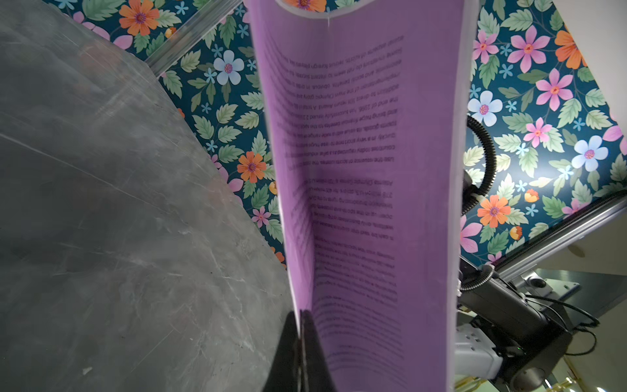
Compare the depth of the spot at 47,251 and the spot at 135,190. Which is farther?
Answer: spot at 135,190
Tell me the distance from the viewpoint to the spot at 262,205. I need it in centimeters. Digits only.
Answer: 66.4
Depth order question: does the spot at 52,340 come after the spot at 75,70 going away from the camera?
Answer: nope
